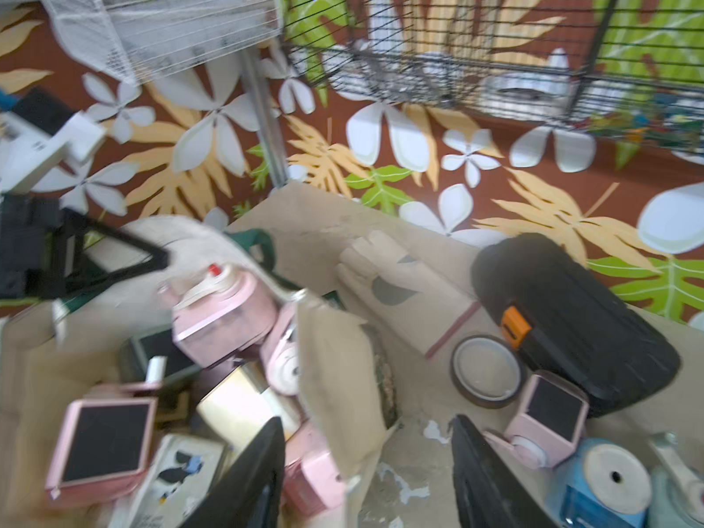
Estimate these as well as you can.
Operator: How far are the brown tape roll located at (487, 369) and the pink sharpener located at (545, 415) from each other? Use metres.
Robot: roughly 0.113m
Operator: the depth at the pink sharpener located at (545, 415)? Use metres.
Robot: roughly 0.285m
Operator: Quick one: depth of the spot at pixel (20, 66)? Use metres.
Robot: roughly 0.410m
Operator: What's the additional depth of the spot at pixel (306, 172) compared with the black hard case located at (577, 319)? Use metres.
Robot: roughly 0.414m
